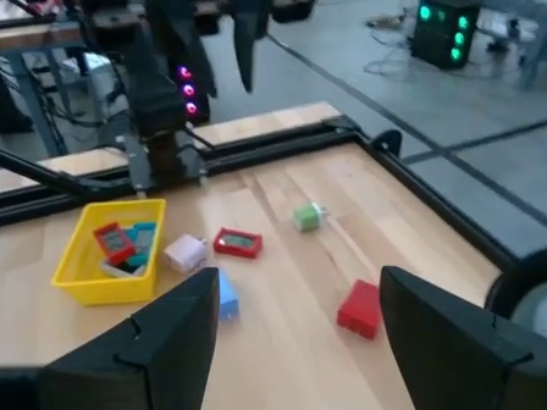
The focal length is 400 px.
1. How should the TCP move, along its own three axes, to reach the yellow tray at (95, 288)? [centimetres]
left: 21.0 centimetres, down: 18.4 centimetres, forward: 30.4 centimetres
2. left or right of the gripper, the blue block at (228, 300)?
left
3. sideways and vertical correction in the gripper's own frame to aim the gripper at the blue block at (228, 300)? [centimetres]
left: 5.6 centimetres, down: 19.8 centimetres
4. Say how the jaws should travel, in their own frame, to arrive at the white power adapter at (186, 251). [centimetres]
left: 11.9 centimetres, down: 17.3 centimetres, forward: 38.1 centimetres
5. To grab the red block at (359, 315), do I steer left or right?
right
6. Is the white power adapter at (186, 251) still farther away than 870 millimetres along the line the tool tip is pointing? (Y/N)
N
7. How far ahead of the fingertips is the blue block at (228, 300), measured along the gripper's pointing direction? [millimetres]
303 millimetres
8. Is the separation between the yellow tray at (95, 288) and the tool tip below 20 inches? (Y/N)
Y
